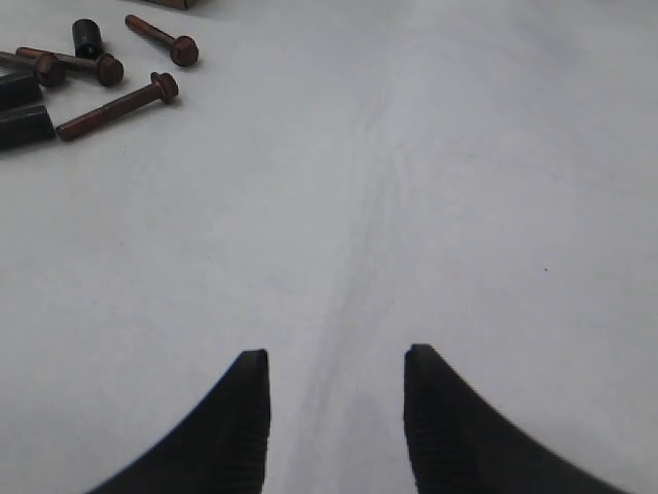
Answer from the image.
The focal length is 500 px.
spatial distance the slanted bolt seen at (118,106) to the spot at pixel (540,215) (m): 0.258
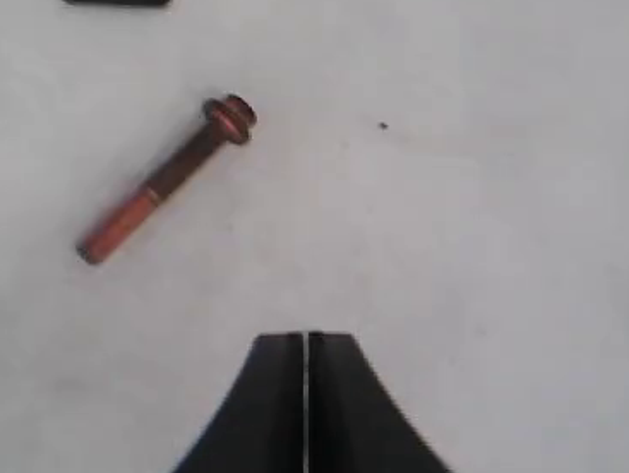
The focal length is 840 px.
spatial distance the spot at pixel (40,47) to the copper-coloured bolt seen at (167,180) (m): 0.062
